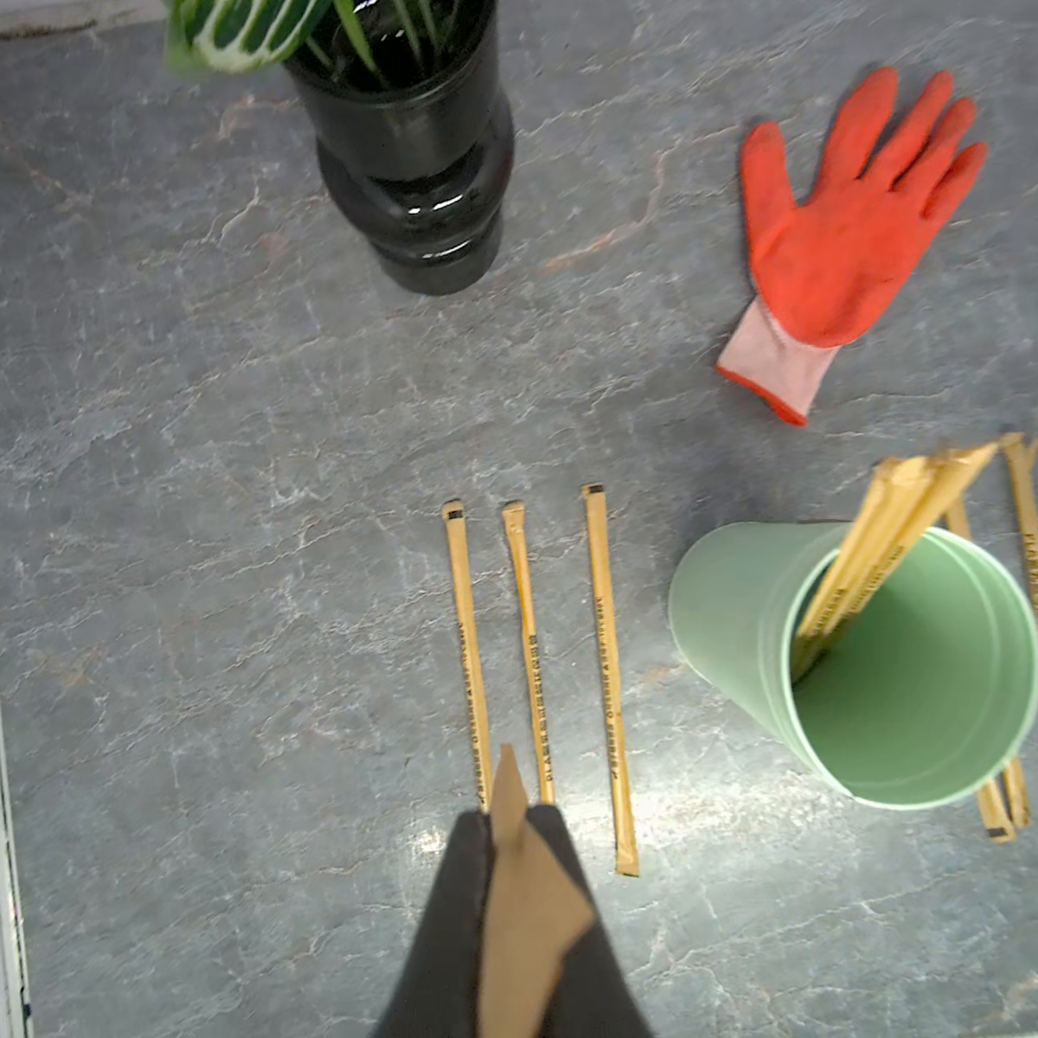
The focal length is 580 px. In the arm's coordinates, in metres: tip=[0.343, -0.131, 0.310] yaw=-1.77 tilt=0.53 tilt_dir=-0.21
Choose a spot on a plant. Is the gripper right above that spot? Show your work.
Plant: pixel (386, 45)
Where the gripper would land: (495, 841)
Error right in the picture ≈ -0.043 m
Error up in the picture ≈ 0.241 m
Picture right, in the arm's axes = (cos(yaw), sin(yaw)) = (cos(-1.77), sin(-1.77)) = (-0.198, -0.980)
Picture up, in the arm's axes = (-sin(yaw), cos(yaw)) = (0.980, -0.198)
Move = error right × picture right + error up × picture up = -0.043 × (-0.198, -0.980) + 0.241 × (0.980, -0.198) = (0.245, -0.006) m
Goal = tip + move = (0.343, -0.131) + (0.245, -0.006) = (0.588, -0.137) m
Length of the move = √(0.245² + (-0.006)²) = 0.245 m
Lined up (within 0.02 m)? 0.245 ≥ 0.02, so no
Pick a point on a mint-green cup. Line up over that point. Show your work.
Mint-green cup: pixel (905, 719)
Where the gripper would land: (495, 841)
Error right in the picture ≈ 0.202 m
Error up in the picture ≈ -0.035 m (measured in the arm's xy plane; from this camera angle, the point appears above the landing spot)
Picture right, in the arm's axes = (cos(yaw), sin(yaw)) = (cos(-1.77), sin(-1.77)) = (-0.198, -0.980)
Picture up, in the arm's axes = (-sin(yaw), cos(yaw)) = (0.980, -0.198)
Move = error right × picture right + error up × picture up = 0.202 × (-0.198, -0.980) + (-0.035) × (0.980, -0.198) = (-0.074, -0.191) m
Goal = tip + move = (0.343, -0.131) + (-0.074, -0.191) = (0.269, -0.322) m
Length of the move = √((-0.074)² + (-0.191)²) = 0.205 m
Already lined up (within 0.02 m)? 0.205 ≥ 0.02, so no
